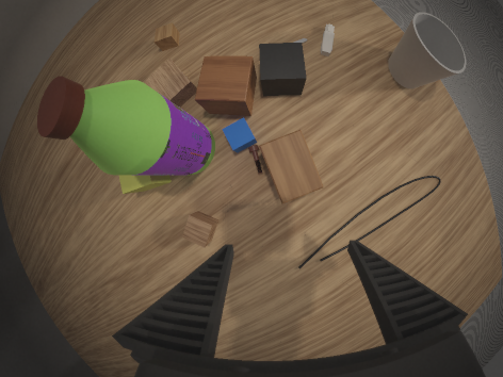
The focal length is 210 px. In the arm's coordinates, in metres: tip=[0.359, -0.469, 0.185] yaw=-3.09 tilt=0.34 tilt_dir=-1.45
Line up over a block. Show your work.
Block: pixel (291, 166)
Where the gripper would land: (282, 205)
Error right in the picture: about 0.007 m
Error up in the picture: about 0.043 m
Picture right, in the arm's axes = (cos(yaw), sin(yaw)) = (cos(-3.09), sin(-3.09)) = (-0.999, -0.052)
Picture up, in the arm's axes = (-sin(yaw), cos(yaw)) = (0.052, -0.999)
Move = error right * picture right + error up * picture up = 0.007 * (-0.999, -0.052) + 0.043 * (0.052, -0.999) = (-0.005, -0.043) m
New position = tip + move = (0.359, -0.469) + (-0.005, -0.043) = (0.354, -0.512) m
Length of the move = sqrt((-0.005)^2 + (-0.043)^2) = 0.043 m
Lined up to begin with (within 0.02 m)? 0.043 >= 0.02, so no
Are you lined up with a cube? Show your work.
Cube: pixel (239, 135)
Where the gripper would land: (282, 205)
Error right in the picture: about -0.044 m
Error up in the picture: about 0.076 m
Picture right, in the arm's axes = (cos(yaw), sin(yaw)) = (cos(-3.09), sin(-3.09)) = (-0.999, -0.052)
Picture up, in the arm's axes = (-sin(yaw), cos(yaw)) = (0.052, -0.999)
Move = error right * picture right + error up * picture up = -0.044 * (-0.999, -0.052) + 0.076 * (0.052, -0.999) = (0.048, -0.074) m
New position = tip + move = (0.359, -0.469) + (0.048, -0.074) = (0.407, -0.543) m
Length of the move = sqrt(0.048^2 + (-0.074)^2) = 0.088 m
Lined up (within 0.02 m)? 0.088 >= 0.02, so no
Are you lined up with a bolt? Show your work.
Bolt: pixel (256, 157)
Where the gripper would land: (282, 205)
Error right in the picture: about -0.028 m
Error up in the picture: about 0.056 m
Picture right, in the arm's axes = (cos(yaw), sin(yaw)) = (cos(-3.09), sin(-3.09)) = (-0.999, -0.052)
Picture up, in the arm's axes = (-sin(yaw), cos(yaw)) = (0.052, -0.999)
Move = error right * picture right + error up * picture up = -0.028 * (-0.999, -0.052) + 0.056 * (0.052, -0.999) = (0.031, -0.054) m
New position = tip + move = (0.359, -0.469) + (0.031, -0.054) = (0.390, -0.523) m
Length of the move = sqrt(0.031^2 + (-0.054)^2) = 0.062 m
Lined up (within 0.02 m)? 0.062 >= 0.02, so no
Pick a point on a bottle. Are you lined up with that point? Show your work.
Bottle: pixel (126, 128)
Where the gripper would land: (282, 205)
Error right in the picture: about -0.088 m
Error up in the picture: about 0.063 m
Picture right, in the arm's axes = (cos(yaw), sin(yaw)) = (cos(-3.09), sin(-3.09)) = (-0.999, -0.052)
Picture up, in the arm's axes = (-sin(yaw), cos(yaw)) = (0.052, -0.999)
Move = error right * picture right + error up * picture up = -0.088 * (-0.999, -0.052) + 0.063 * (0.052, -0.999) = (0.091, -0.058) m
New position = tip + move = (0.359, -0.469) + (0.091, -0.058) = (0.450, -0.527) m
Length of the move = sqrt(0.091^2 + (-0.058)^2) = 0.108 m
Lined up (within 0.02 m)? 0.108 >= 0.02, so no
